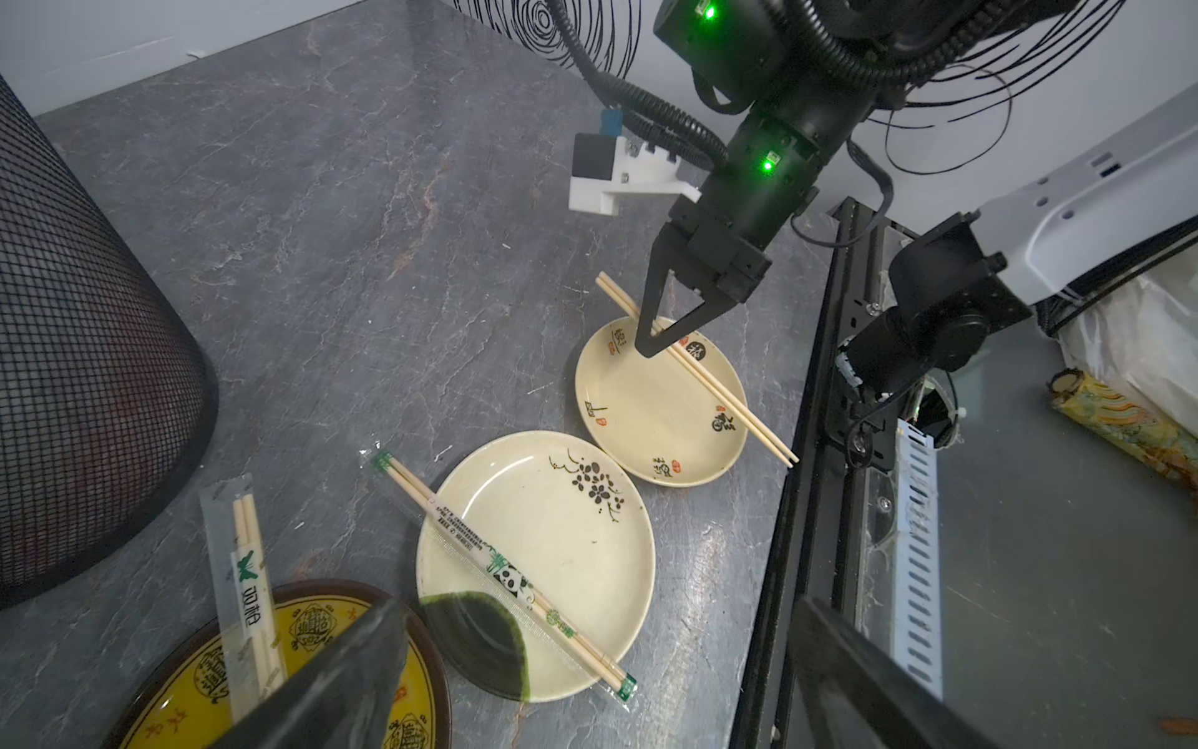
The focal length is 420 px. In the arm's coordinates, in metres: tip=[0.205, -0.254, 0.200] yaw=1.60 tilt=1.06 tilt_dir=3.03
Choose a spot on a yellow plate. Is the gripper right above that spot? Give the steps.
Yellow plate: pixel (176, 716)
Spot straight below the gripper: (520, 649)
Error right in the picture ~ -0.162 m
Error up in the picture ~ -0.027 m
Picture right, in the arm's axes = (cos(yaw), sin(yaw)) = (cos(1.60), sin(1.60)) = (-0.029, 1.000)
Picture up, in the arm's axes = (-sin(yaw), cos(yaw)) = (-1.000, -0.029)
Move = error right * picture right + error up * picture up = -0.162 * (-0.029, 1.000) + (-0.027) * (-1.000, -0.029) = (0.032, -0.161) m
Goal = tip + move = (0.205, -0.254) + (0.032, -0.161) = (0.237, -0.415) m
Distance to move = sqrt(0.032**2 + (-0.161)**2) = 0.164 m
Lined up (within 0.02 m)? 0.164 >= 0.02, so no
